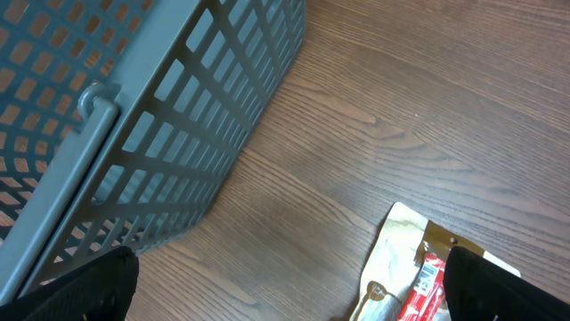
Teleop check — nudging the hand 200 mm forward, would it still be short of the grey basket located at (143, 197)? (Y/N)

N

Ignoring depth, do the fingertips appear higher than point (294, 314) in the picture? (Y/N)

Y

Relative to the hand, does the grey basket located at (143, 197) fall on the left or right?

left

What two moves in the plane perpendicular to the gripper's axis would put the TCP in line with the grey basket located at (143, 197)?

105 mm left and 46 mm down

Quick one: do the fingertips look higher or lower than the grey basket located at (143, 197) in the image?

lower

